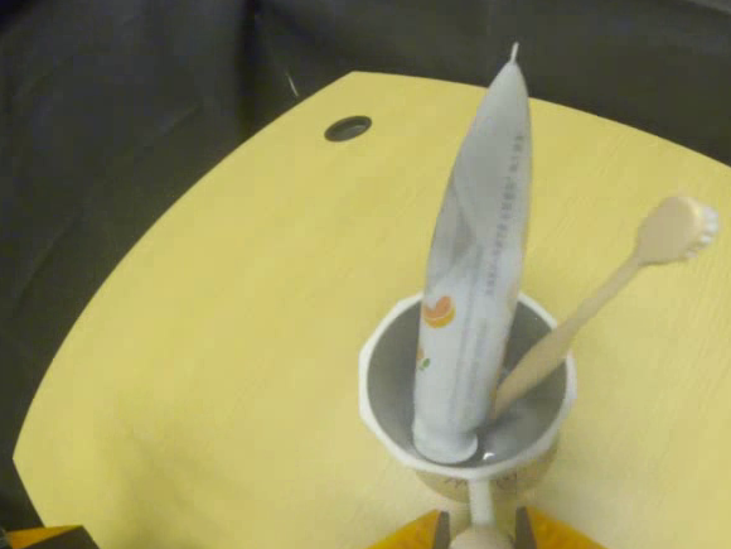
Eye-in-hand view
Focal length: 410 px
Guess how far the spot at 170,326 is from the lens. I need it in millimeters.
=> 386
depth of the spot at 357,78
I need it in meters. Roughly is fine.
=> 0.60
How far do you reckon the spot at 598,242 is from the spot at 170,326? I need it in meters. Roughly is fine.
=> 0.41
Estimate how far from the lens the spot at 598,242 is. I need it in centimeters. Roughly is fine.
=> 28
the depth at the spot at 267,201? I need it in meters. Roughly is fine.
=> 0.45
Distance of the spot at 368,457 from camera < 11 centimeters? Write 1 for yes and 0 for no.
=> 0
